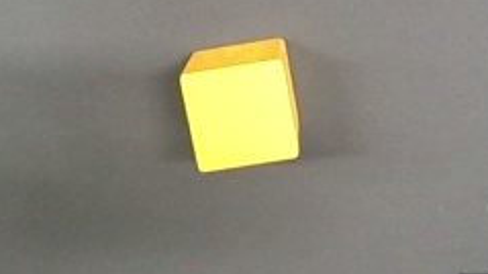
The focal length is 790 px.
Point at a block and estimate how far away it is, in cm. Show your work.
Pixel: (239, 97)
Edge pixels: (187, 114), (294, 96)
Apparent size = √((294 - 187)² + (114 - 96)²) = 109 px
Physical size ≈ 5.1 cm
Depth = focal length · physical size / apparent size = 790 · 5.1 / 109 = 37.0 cm
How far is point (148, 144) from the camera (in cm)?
43.3
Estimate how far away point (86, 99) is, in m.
0.429
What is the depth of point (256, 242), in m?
0.441
